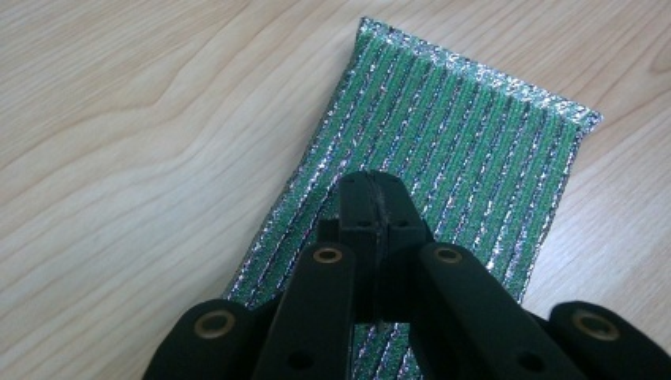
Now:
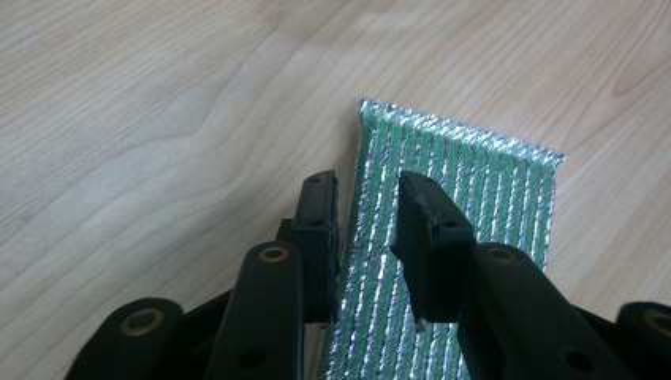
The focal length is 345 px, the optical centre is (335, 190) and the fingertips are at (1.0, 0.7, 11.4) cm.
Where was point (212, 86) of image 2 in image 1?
[176, 61]
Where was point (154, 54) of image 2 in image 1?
[126, 32]
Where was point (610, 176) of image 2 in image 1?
[641, 174]
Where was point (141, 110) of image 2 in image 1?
[106, 82]
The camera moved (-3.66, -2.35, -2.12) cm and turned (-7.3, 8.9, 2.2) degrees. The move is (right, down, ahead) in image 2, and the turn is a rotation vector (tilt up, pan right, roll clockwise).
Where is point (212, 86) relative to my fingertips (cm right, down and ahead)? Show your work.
In image 1: (176, 61)
Lens distortion: small
Corrected for the turn = (176, 61) rotated by (7.3, -8.9, -2.2) degrees = (86, 1)
Parallax in x = 86 - 212 = -126 px
Pixels from centre = 86 - 335 = -249 px
Depth = (focal length × move right - pixels from centre × move ahead) / parallax = (345 × (-3.66) - (-249) × (-2.12)) / (-126) = (-1262.7 - 527.88) / (-126) = -1790.58 / (-126) = 14.2 cm
Right of the camera = (x - centre x) × depth / focal length = (212 - 335) × 14.2 / 345 = -5.1 cm
Down from the camera = (y - centre y) × depth / focal length = (86 - 190) × 14.2 / 345 = -4.3 cm
From the fingertips = (right, down, depth) - fingertips = (-5.1, -4.3, 14.2) - (1.0, 0.7, 11.4) = (-6.1, -5.0, 2.8) cm
Between the fingers? no
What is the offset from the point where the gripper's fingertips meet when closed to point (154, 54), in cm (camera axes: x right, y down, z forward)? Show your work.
In image 1: (126, 32)
Lens distortion: small
Corrected for the turn = (126, 32) rotated by (7.3, -8.9, -2.2) degrees = (15, -38)
Parallax in x = 15 - 154 = -139 px
Pixels from centre = 15 - 335 = -320 px
Depth = (focal length × move right - pixels from centre × move ahead) / parallax = (345 × (-3.66) - (-320) × (-2.12)) / (-139) = (-1262.7 - 678.4) / (-139) = -1941.1 / (-139) = 14.0 cm
Right of the camera = (x - centre x) × depth / focal length = (154 - 335) × 14.0 / 345 = -7.3 cm
Down from the camera = (y - centre y) × depth / focal length = (54 - 190) × 14.0 / 345 = -5.5 cm
From the fingertips = (right, down, depth) - fingertips = (-7.3, -5.5, 14.0) - (1.0, 0.7, 11.4) = (-8.3, -6.2, 2.6) cm
Between the fingers? no
